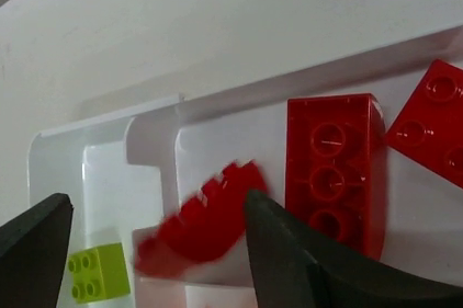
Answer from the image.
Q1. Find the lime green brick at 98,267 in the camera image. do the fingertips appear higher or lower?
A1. In the camera image, the fingertips appear higher than the lime green brick at 98,267.

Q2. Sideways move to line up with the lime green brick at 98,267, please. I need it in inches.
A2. My estimate is 1.5 inches left.

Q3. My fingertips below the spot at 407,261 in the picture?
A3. No.

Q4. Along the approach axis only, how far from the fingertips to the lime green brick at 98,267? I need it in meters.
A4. 0.027 meters from the fingertips.

